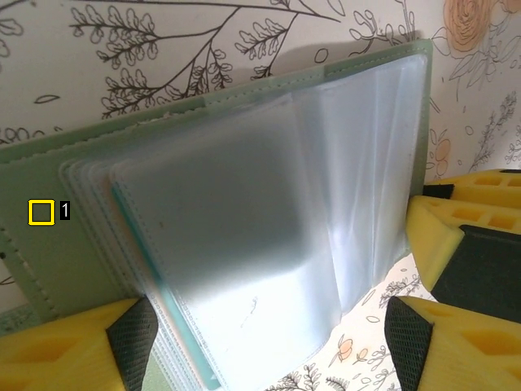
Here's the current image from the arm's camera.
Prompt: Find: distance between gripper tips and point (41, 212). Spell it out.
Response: Sixty-six millimetres.

